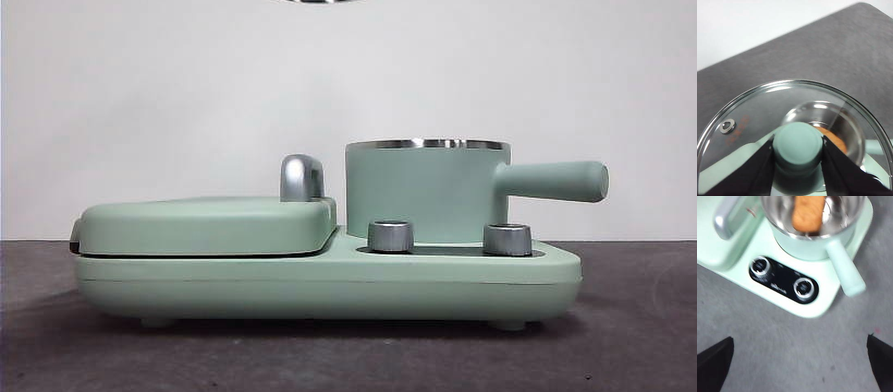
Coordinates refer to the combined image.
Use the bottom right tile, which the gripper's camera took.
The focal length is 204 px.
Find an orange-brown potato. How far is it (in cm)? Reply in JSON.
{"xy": [809, 206], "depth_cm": 29.7}
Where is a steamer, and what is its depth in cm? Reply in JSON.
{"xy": [808, 248], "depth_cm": 31.1}
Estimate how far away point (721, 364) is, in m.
0.106
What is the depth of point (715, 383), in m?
0.101
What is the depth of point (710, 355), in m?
0.097
